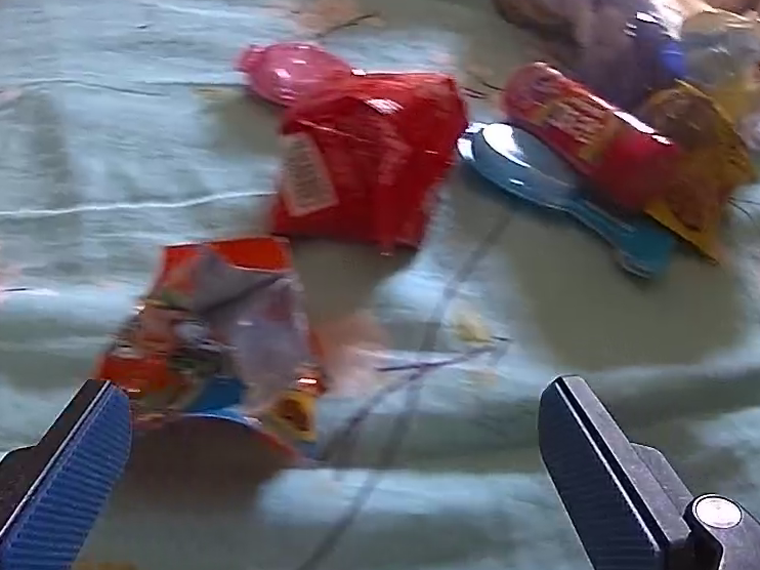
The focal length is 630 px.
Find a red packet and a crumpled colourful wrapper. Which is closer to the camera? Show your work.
Red packet: pixel (369, 158), depth ≈ 21.1 cm
Crumpled colourful wrapper: pixel (214, 344), depth ≈ 15.6 cm
Compare the depths: 15.6 < 21.1
Answer: crumpled colourful wrapper
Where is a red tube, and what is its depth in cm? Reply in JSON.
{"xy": [583, 128], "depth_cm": 24.5}
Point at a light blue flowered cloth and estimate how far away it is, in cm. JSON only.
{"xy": [50, 117], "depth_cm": 26.1}
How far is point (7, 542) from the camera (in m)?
0.07
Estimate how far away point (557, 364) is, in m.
0.20
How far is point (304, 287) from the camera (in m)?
0.21
